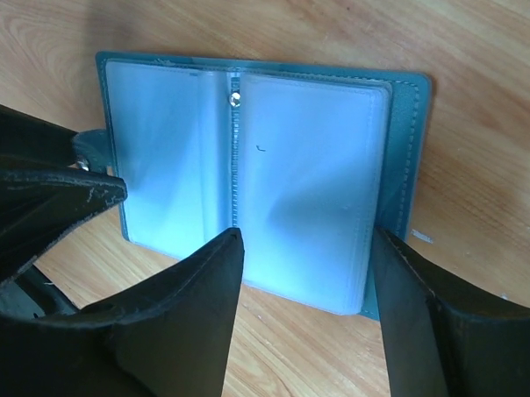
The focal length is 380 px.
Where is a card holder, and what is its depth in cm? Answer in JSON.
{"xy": [265, 160], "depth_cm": 15.8}
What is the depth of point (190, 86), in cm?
16.2
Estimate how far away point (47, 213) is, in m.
0.16
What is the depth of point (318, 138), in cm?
14.6
